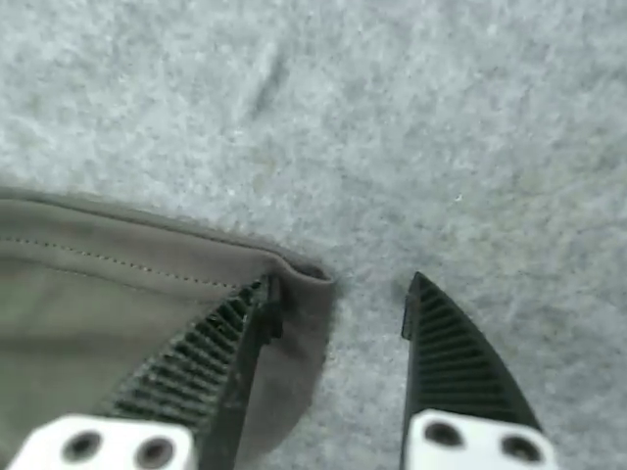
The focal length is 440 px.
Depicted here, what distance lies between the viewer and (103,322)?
0.126 meters

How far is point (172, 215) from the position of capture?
0.392 ft

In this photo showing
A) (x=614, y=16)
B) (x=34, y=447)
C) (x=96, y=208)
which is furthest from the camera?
(x=96, y=208)

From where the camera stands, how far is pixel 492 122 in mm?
108

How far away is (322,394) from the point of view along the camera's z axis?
0.131 m

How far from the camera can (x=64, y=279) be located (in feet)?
0.410

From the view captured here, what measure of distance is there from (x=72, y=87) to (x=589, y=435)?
0.559 ft

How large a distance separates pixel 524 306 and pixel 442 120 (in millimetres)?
54

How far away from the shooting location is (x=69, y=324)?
0.417 ft

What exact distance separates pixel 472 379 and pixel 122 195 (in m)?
0.096

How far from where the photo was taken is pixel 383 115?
109mm

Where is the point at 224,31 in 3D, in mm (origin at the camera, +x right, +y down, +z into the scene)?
(-20, -47, 107)

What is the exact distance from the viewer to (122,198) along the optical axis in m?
0.119

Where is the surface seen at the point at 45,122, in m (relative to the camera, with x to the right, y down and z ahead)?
(-0.068, -0.028, 0.116)

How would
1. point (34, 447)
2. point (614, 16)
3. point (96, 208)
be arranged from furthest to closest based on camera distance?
point (96, 208), point (614, 16), point (34, 447)

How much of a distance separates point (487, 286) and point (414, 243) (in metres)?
0.023

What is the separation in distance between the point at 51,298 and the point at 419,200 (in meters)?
0.105

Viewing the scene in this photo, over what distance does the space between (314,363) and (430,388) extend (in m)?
0.046

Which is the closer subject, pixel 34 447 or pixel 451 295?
pixel 34 447

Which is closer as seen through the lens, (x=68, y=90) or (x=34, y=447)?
(x=34, y=447)

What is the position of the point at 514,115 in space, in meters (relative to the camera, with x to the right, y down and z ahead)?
(0.049, -0.028, 0.107)

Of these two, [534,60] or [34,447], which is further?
[534,60]

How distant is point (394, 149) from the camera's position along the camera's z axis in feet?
0.364
